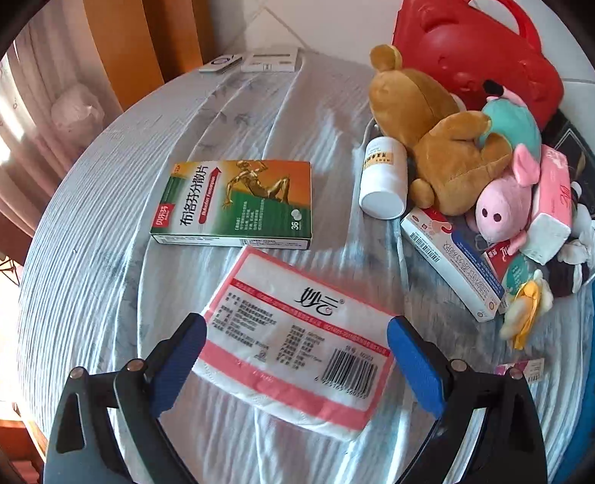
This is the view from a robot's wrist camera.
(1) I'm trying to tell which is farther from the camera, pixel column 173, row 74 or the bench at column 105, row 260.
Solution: Pixel column 173, row 74 is further.
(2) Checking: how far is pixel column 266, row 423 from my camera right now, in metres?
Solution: 0.128 m or so.
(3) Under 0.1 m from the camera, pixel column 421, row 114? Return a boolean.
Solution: false
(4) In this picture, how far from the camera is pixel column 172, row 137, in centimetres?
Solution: It's 26.1 cm away.
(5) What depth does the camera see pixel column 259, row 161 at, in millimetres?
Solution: That's 214 mm.
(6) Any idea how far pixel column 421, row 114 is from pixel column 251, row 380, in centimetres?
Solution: It comes to 25.1 cm.
